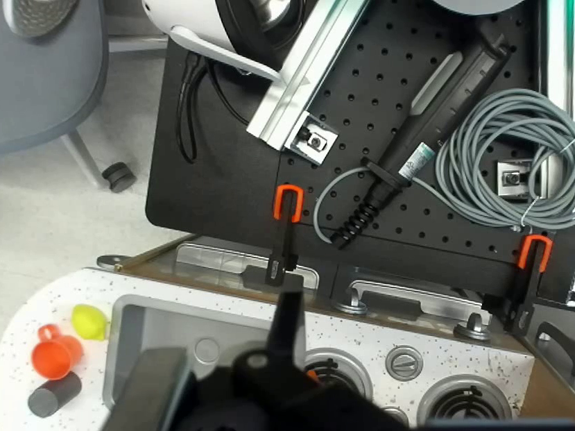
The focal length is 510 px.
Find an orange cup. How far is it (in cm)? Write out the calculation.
Pixel: (57, 351)
Edge pixels: (39, 374), (65, 335)
Size in the image = sqrt((65 - 39)**2 + (374 - 335)**2) = 47 px
Real size ~ 6.3 cm
Depth = focal length * real size / size in the image = 510 * 6.3 / 47 = 68.4 cm
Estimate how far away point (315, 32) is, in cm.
47.7
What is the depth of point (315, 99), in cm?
51.9
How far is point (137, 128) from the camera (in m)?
1.233
